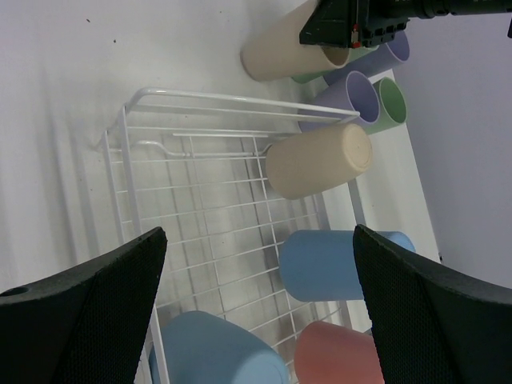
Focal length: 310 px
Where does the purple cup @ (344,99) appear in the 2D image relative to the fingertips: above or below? above
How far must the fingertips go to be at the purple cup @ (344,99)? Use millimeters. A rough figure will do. 320 millimetres
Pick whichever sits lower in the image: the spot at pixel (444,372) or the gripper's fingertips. the spot at pixel (444,372)
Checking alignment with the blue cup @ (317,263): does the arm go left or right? right
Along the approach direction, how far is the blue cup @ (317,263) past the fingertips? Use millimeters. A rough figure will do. 72 millimetres
